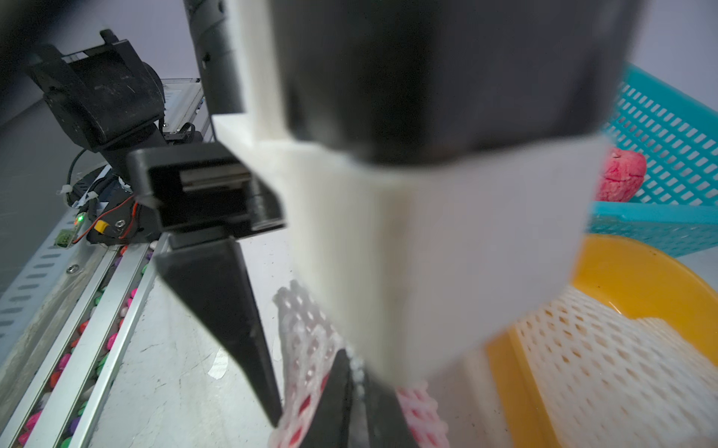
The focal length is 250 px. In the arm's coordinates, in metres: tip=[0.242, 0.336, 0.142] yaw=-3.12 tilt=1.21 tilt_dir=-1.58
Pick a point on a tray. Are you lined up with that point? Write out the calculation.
Tray: at (641, 271)
Where the gripper would land if lowered vertically: (344, 414)
Offset right in the image ≈ 0.245 m
Offset up in the image ≈ 0.088 m
Image right, in the arm's axes = (cos(yaw), sin(yaw)) = (cos(-3.12), sin(-3.12)) = (-1.000, -0.022)
Image up, in the arm's axes = (-sin(yaw), cos(yaw)) = (0.022, -1.000)
Move = offset right × image right + offset up × image up = 0.245 × (-1.000, -0.022) + 0.088 × (0.022, -1.000) = (-0.243, -0.093) m
Target = tip + move = (0.242, 0.336) + (-0.243, -0.093) = (-0.001, 0.243) m
Length of the move = √((-0.243)² + (-0.093)²) = 0.260 m
Lined up (within 0.02 m)? 0.260 ≥ 0.02, so no
